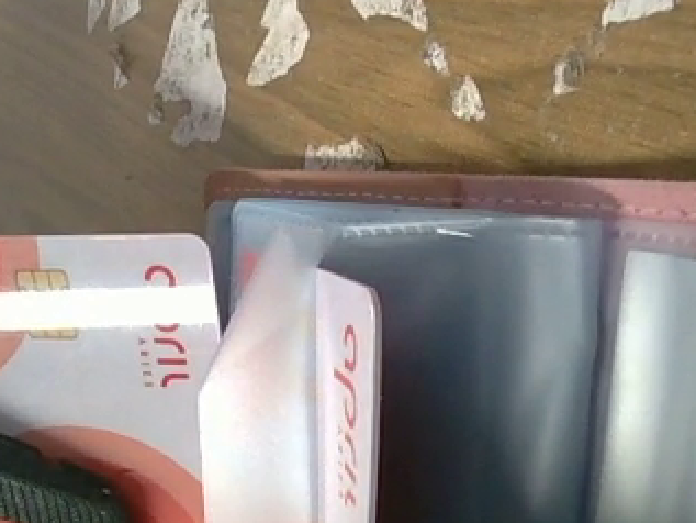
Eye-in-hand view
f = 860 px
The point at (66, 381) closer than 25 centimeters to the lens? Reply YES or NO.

YES.

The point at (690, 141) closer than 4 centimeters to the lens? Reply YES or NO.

NO.

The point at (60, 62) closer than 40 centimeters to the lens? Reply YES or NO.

YES.

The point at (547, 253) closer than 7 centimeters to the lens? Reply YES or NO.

NO.

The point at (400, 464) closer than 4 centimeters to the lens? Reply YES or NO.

NO.

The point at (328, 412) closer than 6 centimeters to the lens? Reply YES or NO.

NO.

